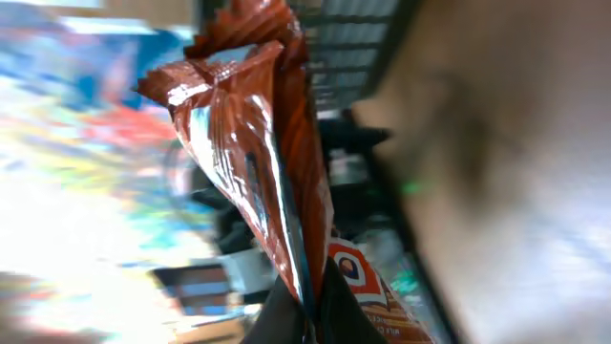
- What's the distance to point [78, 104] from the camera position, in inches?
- About 44.0 in.
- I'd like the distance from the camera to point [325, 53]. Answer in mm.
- It's about 412 mm away.
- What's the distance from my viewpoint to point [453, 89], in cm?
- That's 33.2 cm.
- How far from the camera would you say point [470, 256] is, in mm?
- Close to 330 mm.
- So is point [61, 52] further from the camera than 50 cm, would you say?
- yes
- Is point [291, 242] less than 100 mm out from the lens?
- yes
